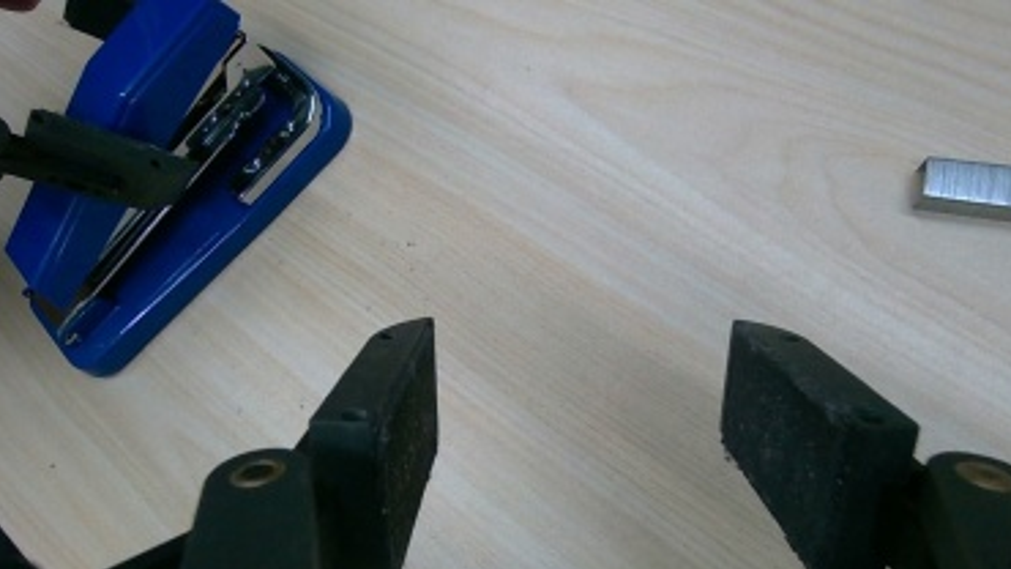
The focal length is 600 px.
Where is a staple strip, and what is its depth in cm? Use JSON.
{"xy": [995, 192], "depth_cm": 15.9}
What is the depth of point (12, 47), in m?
0.273
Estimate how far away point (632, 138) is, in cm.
19.4
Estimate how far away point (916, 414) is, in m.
0.157
